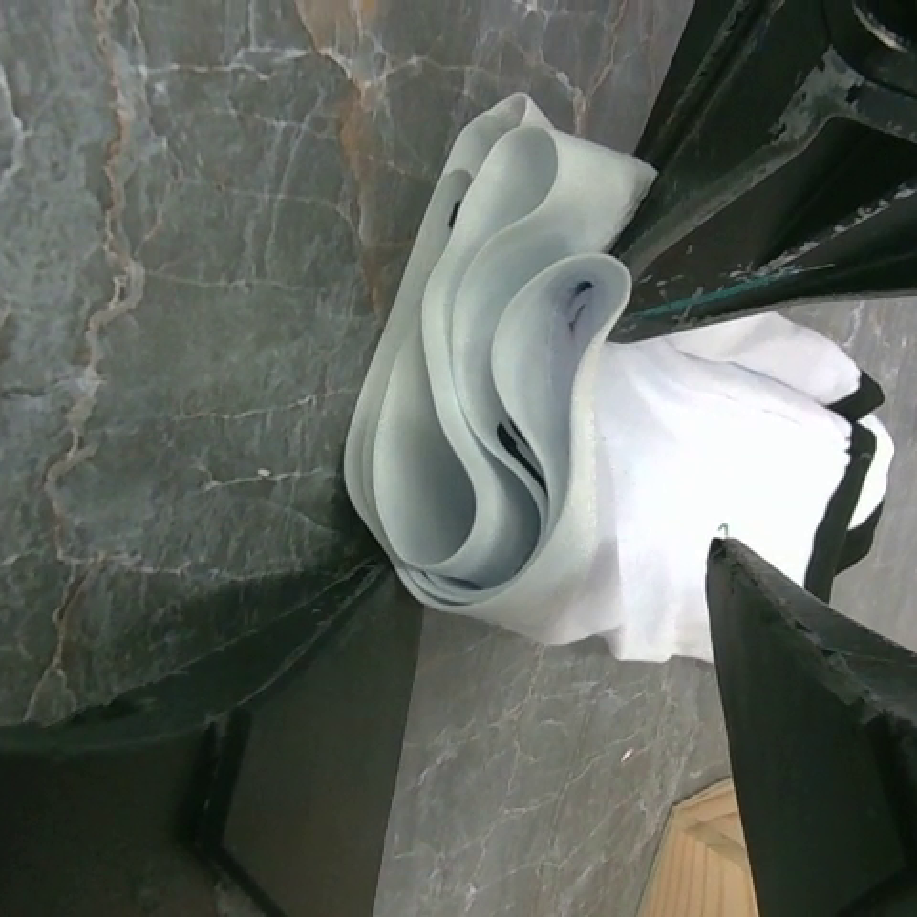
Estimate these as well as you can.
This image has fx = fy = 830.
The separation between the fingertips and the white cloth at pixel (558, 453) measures 1.2 inches.
